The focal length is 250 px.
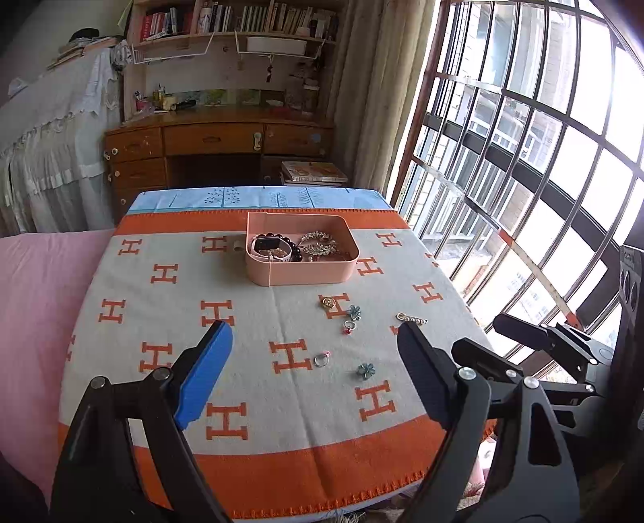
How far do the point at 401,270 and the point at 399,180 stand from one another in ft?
2.465

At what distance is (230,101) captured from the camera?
4.440ft

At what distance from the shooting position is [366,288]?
39.3 cm

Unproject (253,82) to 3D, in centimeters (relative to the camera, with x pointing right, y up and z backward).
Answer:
(-40.8, 112.2, -131.3)

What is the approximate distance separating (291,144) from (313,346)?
1059 mm

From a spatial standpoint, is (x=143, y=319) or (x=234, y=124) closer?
(x=143, y=319)

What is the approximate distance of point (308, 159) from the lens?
3.947 ft

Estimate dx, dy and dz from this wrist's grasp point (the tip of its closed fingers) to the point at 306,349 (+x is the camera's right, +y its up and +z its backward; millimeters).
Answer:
(-11, -87, -165)

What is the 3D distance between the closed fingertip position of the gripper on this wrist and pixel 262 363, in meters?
0.182

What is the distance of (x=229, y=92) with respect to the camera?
131.4cm

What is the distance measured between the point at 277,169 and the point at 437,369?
48.79 inches

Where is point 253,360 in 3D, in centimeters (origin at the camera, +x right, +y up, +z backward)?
(-7.4, -12.9, -27.2)

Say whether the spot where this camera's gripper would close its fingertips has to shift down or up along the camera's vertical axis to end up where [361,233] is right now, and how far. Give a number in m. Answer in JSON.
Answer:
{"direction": "up", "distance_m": 0.076}

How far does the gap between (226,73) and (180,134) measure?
0.666 metres

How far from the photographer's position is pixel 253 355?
0.277 meters

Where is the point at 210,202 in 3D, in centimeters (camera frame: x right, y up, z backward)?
(-23.8, 11.6, -52.1)

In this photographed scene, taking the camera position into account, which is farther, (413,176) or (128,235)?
(413,176)

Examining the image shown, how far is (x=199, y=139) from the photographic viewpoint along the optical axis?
3.257 feet

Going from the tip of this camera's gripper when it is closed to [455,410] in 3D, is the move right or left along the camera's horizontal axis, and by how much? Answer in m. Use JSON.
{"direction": "right", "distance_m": 0.043}

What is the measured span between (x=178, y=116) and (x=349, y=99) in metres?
0.891

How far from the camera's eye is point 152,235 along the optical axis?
40.2 centimetres

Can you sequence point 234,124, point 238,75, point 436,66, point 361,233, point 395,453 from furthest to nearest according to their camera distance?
1. point 238,75
2. point 234,124
3. point 436,66
4. point 361,233
5. point 395,453

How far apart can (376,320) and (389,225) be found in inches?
10.88

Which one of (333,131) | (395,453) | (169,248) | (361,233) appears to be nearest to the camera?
(395,453)

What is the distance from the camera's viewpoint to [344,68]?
100.4cm

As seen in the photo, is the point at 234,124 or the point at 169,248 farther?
the point at 234,124

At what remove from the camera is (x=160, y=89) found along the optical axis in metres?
1.099
